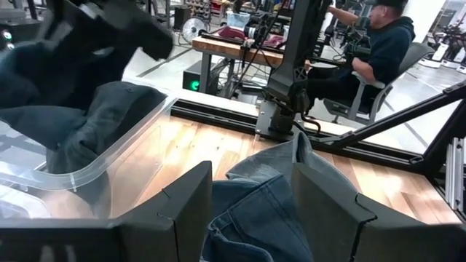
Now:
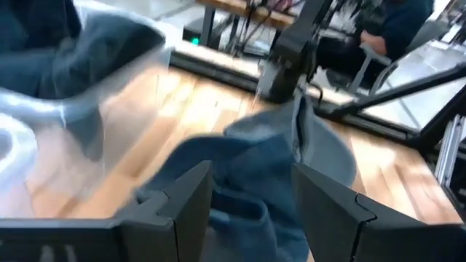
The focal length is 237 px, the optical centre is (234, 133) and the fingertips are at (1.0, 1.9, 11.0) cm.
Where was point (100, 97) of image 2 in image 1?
[108, 161]
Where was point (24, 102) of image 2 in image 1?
[38, 178]
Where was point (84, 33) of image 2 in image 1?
[92, 107]
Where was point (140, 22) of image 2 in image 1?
[143, 87]
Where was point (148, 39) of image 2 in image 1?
[150, 100]
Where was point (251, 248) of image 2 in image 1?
out of view
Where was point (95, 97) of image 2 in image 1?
[103, 162]
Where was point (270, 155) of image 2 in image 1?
[273, 197]
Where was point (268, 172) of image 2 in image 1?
[273, 214]
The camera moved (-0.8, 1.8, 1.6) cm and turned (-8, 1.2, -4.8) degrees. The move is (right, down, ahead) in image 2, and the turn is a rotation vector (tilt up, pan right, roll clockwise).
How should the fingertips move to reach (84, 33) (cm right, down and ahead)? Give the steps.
In image 1: (92, 107)
Lens distortion: small
With the camera's turn undone = (92, 107) rotated by (8, -1.2, 4.8) degrees = (85, 60)
Parallax in y = 60 - 33 = 27 px
Pixels from centre = 60 - 133 = -73 px
Depth = (focal length × move down - pixels from centre × move ahead) / parallax = (237 × 1.8 - (-73) × 1.6) / 27 = (426.6 - (-116.8)) / 27 = 543.4 / 27 = 20.1 cm
Right of the camera ≈ -13.0 cm
Down from the camera ≈ -8.6 cm
Offset = (right, down, depth) - fingertips = (-13.0, -8.6, 20.1) - (1.0, 1.9, 11.0) = (-14.0, -10.5, 9.1) cm
Would the fingertips close on that exact spot? no
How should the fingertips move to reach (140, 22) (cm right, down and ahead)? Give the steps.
In image 1: (143, 87)
Lens distortion: small
With the camera's turn undone = (143, 87) rotated by (8, -1.2, 4.8) degrees = (139, 43)
Parallax in y = 43 - 22 = 21 px
Pixels from centre = 43 - 133 = -90 px
Depth = (focal length × move down - pixels from centre × move ahead) / parallax = (237 × 1.8 - (-90) × 1.6) / 21 = (426.6 - (-144)) / 21 = 570.6 / 21 = 27.2 cm
Right of the camera = (x - centre x) × depth / focal length = (140 - 234) × 27.2 / 237 = -10.8 cm
Down from the camera = (y - centre y) × depth / focal length = (22 - 133) × 27.2 / 237 = -12.7 cm
Offset = (right, down, depth) - fingertips = (-10.8, -12.7, 27.2) - (1.0, 1.9, 11.0) = (-11.8, -14.6, 16.2) cm
Would the fingertips close on that exact spot? no
